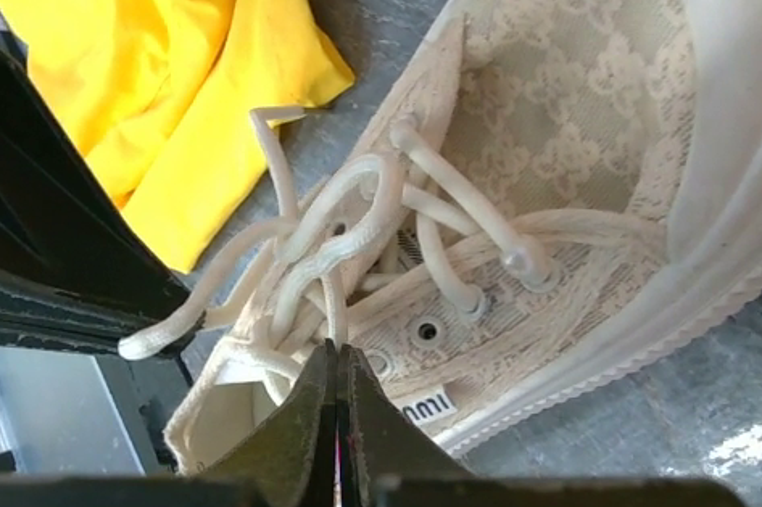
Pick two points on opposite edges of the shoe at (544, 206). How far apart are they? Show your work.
Real size ≈ 9.6 cm
Edge pixels: (419, 49), (661, 354)
Size in the image = √((661 - 419)² + (354 - 49)²) = 389 px
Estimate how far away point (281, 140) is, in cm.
28.3
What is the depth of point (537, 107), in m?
0.151
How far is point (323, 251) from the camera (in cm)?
13.8
